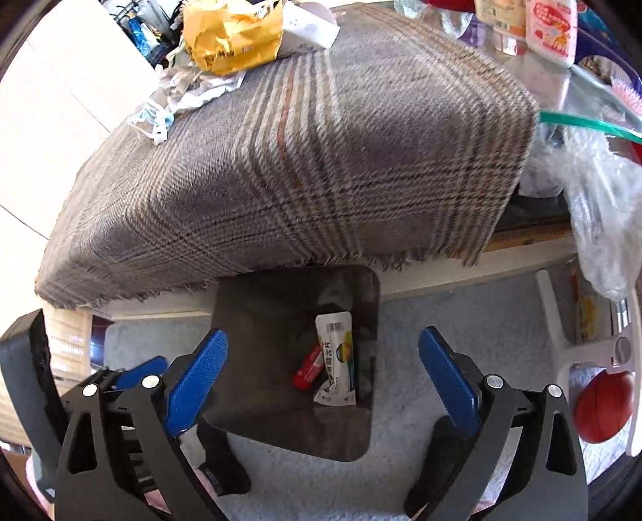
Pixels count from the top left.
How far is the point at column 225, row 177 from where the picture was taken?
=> That's 12.5 cm.
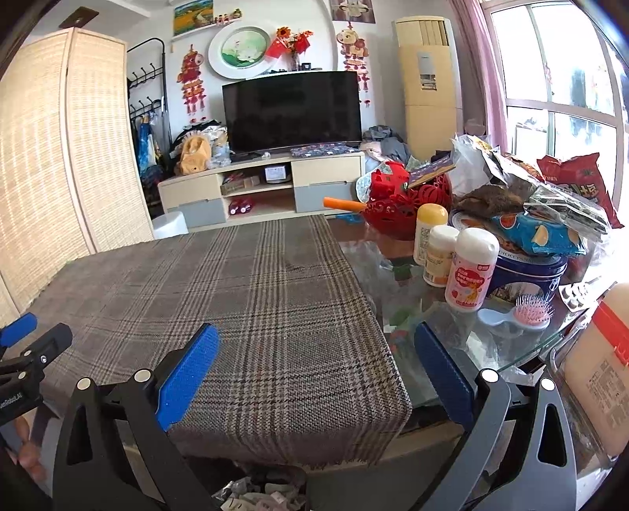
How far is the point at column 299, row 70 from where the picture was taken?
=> That's 157.0 cm.
